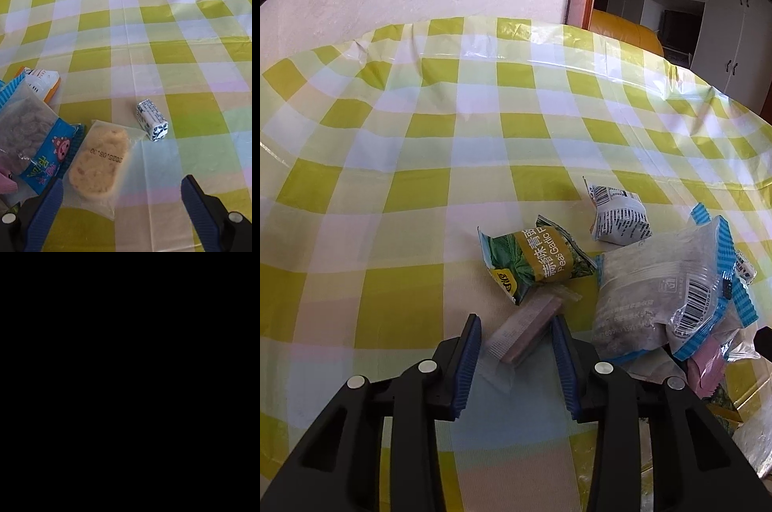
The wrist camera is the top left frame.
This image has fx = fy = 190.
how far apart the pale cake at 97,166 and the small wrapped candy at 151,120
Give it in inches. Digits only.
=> 2.3
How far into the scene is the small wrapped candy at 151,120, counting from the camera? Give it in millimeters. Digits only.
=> 158
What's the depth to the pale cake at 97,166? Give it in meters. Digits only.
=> 0.141
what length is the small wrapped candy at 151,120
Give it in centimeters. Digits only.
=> 3.7
